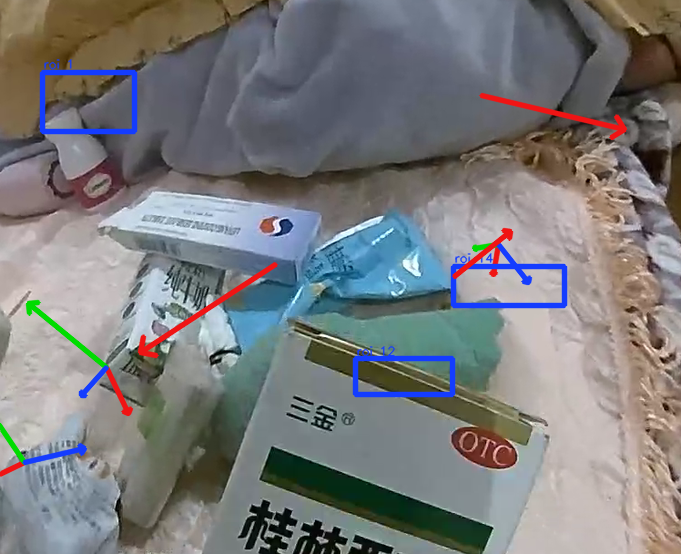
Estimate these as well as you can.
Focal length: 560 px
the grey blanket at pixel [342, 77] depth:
331 millimetres.
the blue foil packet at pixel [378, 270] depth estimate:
292 millimetres.
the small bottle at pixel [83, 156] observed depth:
514 millimetres.
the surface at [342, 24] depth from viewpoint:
319 millimetres.
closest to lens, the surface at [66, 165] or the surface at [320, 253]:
The surface at [320, 253].
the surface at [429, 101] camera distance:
337 millimetres.
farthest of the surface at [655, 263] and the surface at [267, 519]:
The surface at [655, 263].
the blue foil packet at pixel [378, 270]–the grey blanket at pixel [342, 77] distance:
127 millimetres.
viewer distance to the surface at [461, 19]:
319 millimetres.
